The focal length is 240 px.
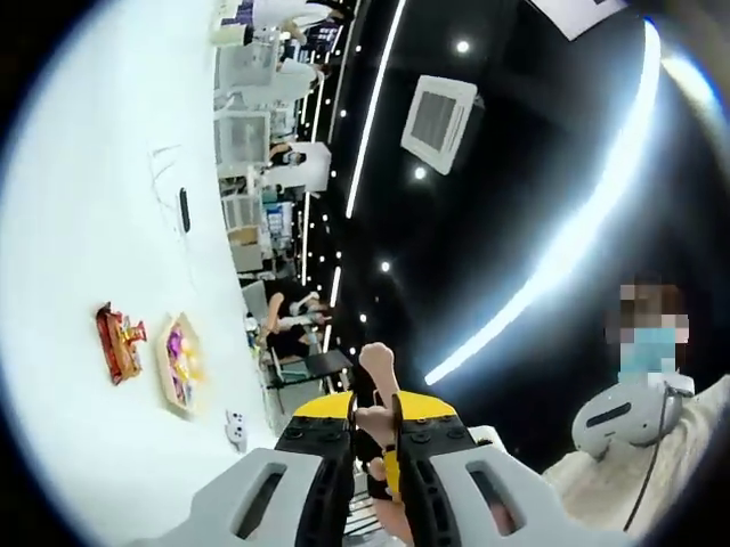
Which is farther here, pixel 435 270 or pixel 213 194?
pixel 435 270

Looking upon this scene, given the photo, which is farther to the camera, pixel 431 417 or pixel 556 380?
pixel 556 380

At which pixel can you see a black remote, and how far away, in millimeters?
[184, 209], 452 millimeters

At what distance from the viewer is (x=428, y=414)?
8.1cm

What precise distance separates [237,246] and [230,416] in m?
3.61

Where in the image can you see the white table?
(80, 205)

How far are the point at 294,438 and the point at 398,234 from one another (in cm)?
338.9

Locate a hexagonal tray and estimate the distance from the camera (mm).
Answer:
(180, 364), 333 mm

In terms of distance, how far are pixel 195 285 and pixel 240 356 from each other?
1.994ft

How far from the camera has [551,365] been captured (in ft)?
5.26

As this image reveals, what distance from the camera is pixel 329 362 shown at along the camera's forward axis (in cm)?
220.8

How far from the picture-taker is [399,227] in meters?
3.29

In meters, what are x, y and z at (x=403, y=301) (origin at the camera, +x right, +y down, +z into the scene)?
(0.484, 0.322, 3.531)

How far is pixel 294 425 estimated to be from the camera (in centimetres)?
7.1

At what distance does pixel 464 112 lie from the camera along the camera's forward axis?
159.4cm

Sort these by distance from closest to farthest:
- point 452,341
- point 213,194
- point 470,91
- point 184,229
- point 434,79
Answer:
point 184,229, point 213,194, point 470,91, point 434,79, point 452,341

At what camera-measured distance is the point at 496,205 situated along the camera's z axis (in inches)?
73.48

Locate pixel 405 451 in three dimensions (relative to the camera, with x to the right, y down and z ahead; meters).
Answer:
(0.011, 0.055, 0.062)

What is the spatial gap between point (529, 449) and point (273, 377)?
9.458 ft

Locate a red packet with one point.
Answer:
[121, 342]

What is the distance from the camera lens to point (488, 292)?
2155mm
